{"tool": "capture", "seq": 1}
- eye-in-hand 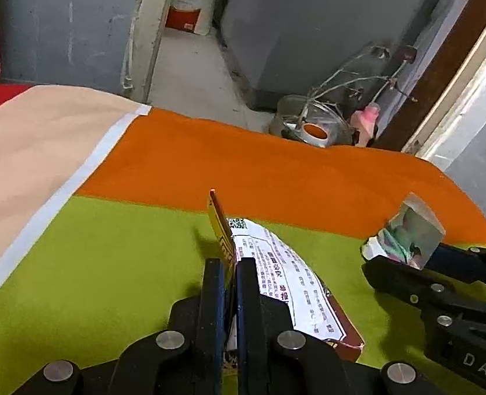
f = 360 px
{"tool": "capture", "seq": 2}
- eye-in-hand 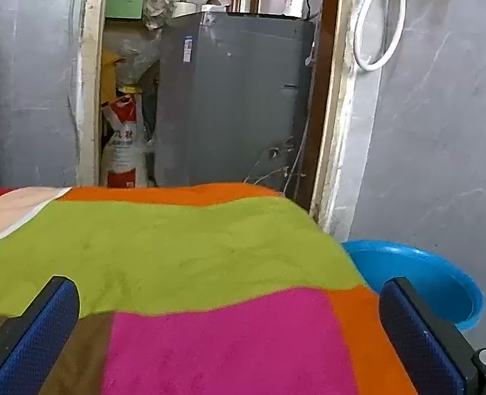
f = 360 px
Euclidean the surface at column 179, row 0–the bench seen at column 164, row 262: 198 centimeters.
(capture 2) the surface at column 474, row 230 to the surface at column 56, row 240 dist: 85 centimeters.
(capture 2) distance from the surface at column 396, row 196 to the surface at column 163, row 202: 77 centimeters.
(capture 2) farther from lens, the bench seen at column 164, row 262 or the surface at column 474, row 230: The surface at column 474, row 230.
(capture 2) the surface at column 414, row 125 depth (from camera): 90 centimeters.
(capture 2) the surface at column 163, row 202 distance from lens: 45 centimeters.
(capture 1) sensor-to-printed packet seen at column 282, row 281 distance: 13 centimeters.
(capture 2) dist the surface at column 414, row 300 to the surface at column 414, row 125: 94 centimeters.
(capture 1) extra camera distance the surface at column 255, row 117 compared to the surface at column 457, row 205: 86 centimeters.
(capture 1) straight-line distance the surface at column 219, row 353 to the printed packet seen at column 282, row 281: 5 centimeters.
